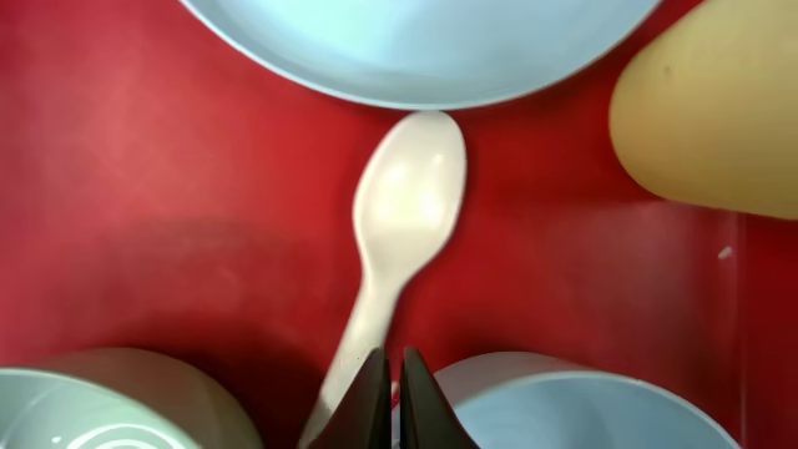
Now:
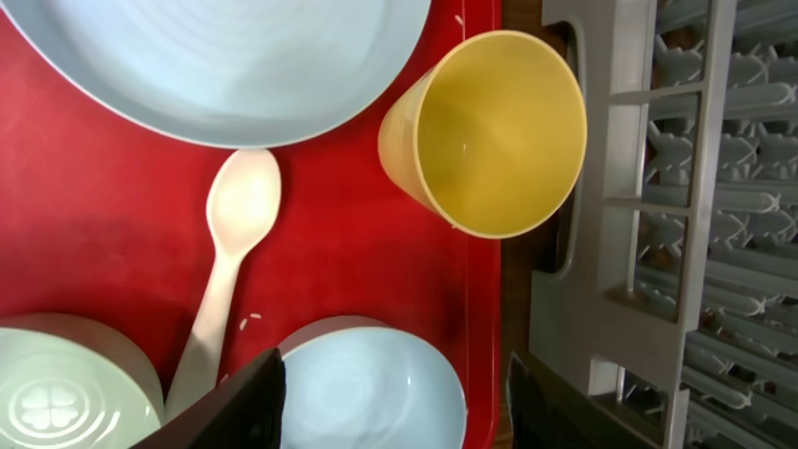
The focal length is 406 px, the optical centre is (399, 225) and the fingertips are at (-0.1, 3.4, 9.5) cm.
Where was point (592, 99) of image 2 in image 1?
out of view
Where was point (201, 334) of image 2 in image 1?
[332, 400]
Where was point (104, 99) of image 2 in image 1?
[233, 38]
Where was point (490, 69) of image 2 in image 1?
out of view
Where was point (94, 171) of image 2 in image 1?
[212, 151]
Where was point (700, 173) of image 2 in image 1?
out of view
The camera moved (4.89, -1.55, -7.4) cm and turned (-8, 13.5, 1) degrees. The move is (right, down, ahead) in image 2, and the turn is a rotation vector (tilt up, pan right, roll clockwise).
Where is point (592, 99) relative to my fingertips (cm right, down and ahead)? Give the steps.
In image 1: out of view, so can't triangulate
Depth ≈ 21.1 cm
Right of the camera ≈ 10.2 cm
Down from the camera ≈ -6.6 cm
Offset = (right, down, depth) - fingertips = (10.2, -6.6, 21.1) - (-0.1, 3.4, 9.5) = (10.3, -10.0, 11.6) cm
Between the fingers? no
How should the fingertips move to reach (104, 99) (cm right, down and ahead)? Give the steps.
In image 1: (233, 38)
Lens distortion: small
Without the rotation = (233, 38) rotated by (8, -13.5, -1) degrees = (80, -67)
Parallax in y = -67 - 99 = -166 px
Pixels from centre = -67 - 225 = -292 px
Depth = (focal length × move down - pixels from centre × move ahead) / parallax = (406 × (-1.55) - (-292) × (-7.4)) / (-166) = (-629.3 - 2160.8) / (-166) = -2790.1 / (-166) = 16.8 cm
Right of the camera ≈ -12.4 cm
Down from the camera ≈ -5.3 cm
Offset = (right, down, depth) - fingertips = (-12.4, -5.3, 16.8) - (-0.1, 3.4, 9.5) = (-12.3, -8.7, 7.3) cm
Between the fingers? no
